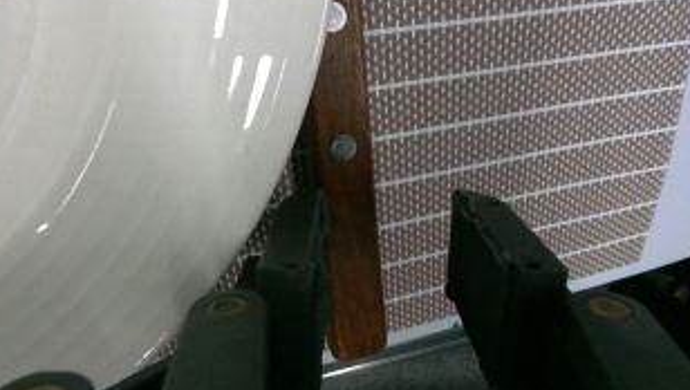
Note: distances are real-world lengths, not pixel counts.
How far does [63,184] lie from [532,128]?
0.112 metres

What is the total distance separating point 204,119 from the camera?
7.5cm

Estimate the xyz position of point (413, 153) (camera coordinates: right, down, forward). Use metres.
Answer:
(0.018, -0.011, 0.126)

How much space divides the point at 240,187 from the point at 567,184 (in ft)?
0.347

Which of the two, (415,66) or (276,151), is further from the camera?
(415,66)

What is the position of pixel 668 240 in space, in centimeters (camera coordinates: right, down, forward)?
(11.4, 1.6, 17.0)

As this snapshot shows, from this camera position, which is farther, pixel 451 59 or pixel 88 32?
pixel 451 59

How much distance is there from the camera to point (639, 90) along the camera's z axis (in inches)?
5.41

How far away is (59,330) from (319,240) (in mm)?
47

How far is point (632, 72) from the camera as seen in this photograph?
0.134 m

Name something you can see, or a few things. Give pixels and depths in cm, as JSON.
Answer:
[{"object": "wooden knife handle", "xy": [350, 211], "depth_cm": 9.7}]

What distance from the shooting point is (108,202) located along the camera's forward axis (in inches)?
3.10

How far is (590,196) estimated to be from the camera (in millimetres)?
149

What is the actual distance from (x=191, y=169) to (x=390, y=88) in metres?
0.057

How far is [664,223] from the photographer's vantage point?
164 millimetres

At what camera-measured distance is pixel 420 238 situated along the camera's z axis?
5.43 inches

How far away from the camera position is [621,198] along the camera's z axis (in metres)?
0.153
